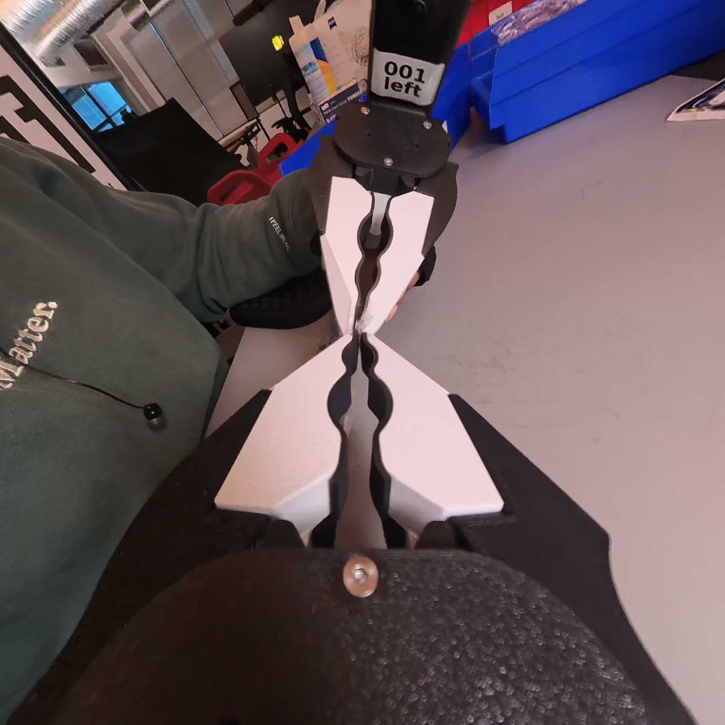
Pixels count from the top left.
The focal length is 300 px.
Measured from the camera, the spot at [146, 490] is 225 millimeters away.
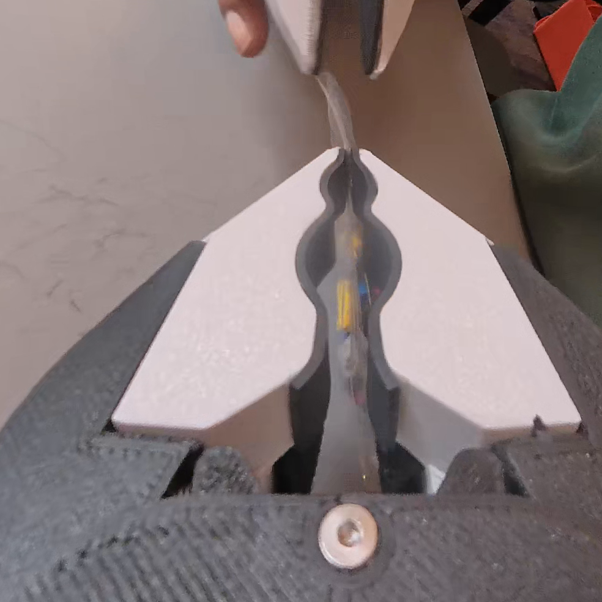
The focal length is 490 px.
Measured from the camera, the spot at [180, 166] is 185 millimeters away.
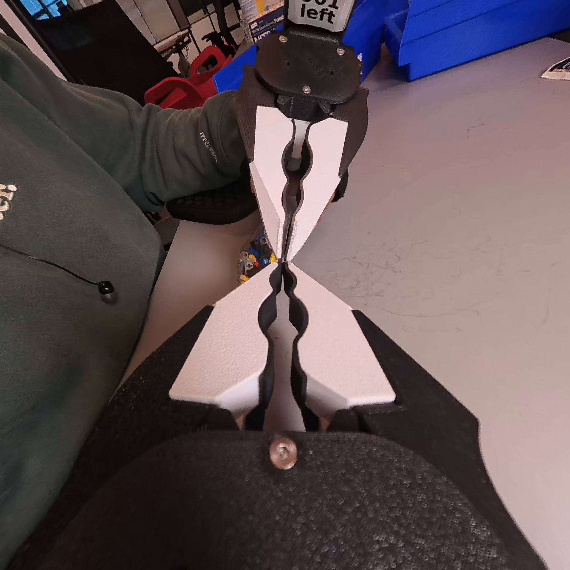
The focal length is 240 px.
Measured from the camera, the spot at [317, 246] is 245 millimeters away.
